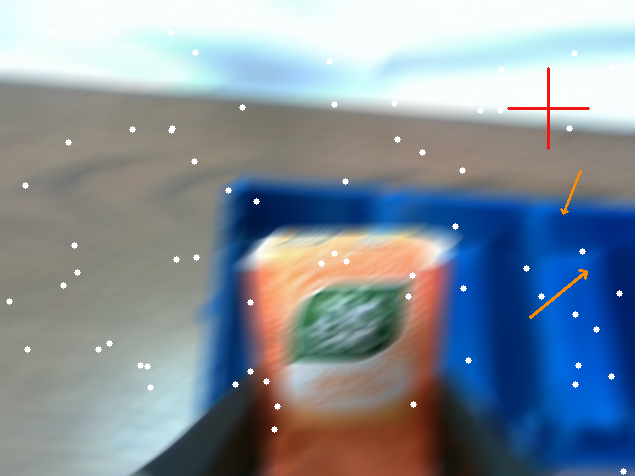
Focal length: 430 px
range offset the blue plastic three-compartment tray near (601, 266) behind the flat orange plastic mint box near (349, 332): 265 mm
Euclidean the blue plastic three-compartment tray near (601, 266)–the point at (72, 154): 449 mm
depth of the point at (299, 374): 74 mm
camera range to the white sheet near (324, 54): 325 mm
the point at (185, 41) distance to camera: 321 mm
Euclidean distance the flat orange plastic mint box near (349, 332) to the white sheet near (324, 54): 297 mm
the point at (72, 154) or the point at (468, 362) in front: the point at (468, 362)
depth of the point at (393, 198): 276 mm
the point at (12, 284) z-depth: 329 mm
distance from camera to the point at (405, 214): 296 mm
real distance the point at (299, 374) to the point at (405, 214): 234 mm
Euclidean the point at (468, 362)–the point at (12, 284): 346 mm
